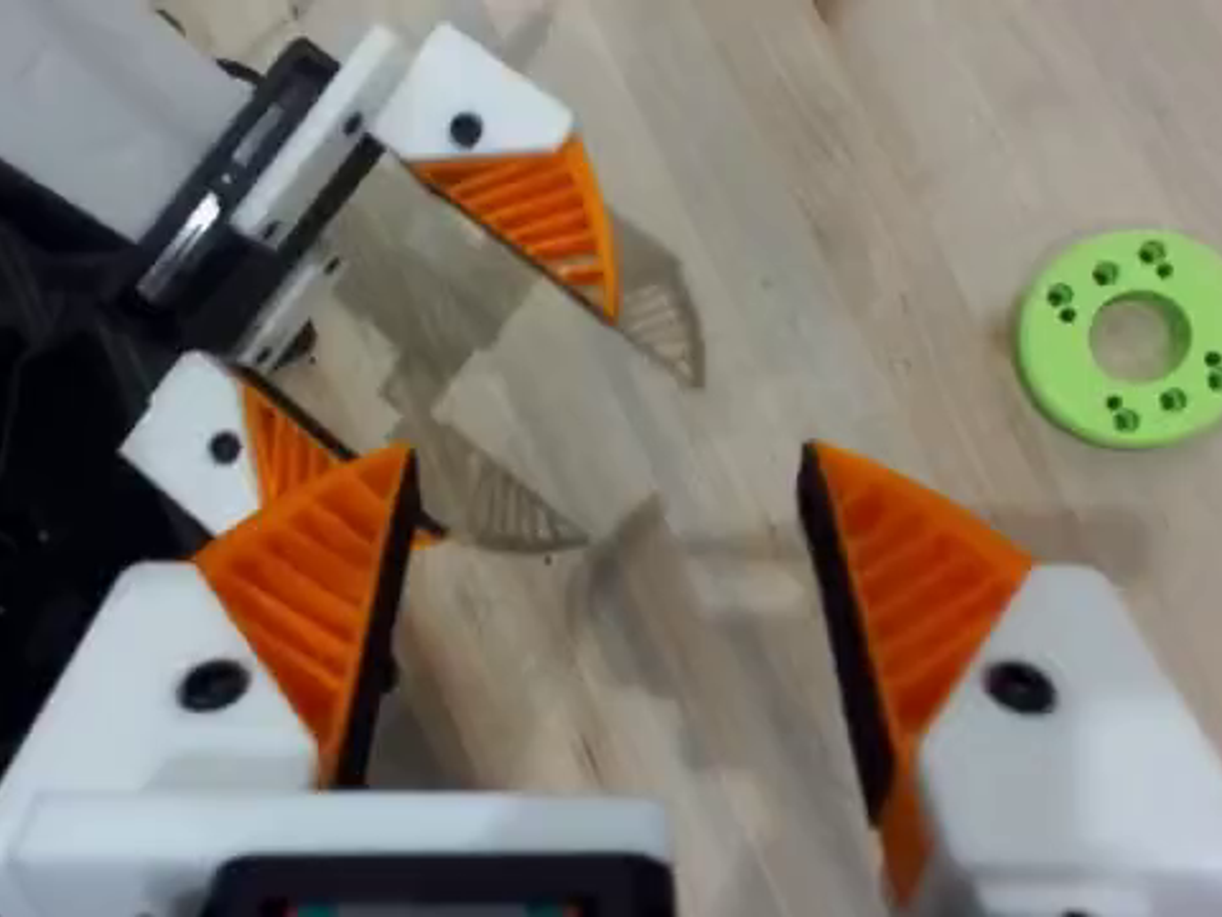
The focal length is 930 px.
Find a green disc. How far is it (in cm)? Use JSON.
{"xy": [1146, 266], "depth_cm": 37.8}
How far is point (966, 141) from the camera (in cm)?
41.4
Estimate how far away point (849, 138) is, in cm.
42.5
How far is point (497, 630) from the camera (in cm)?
45.4
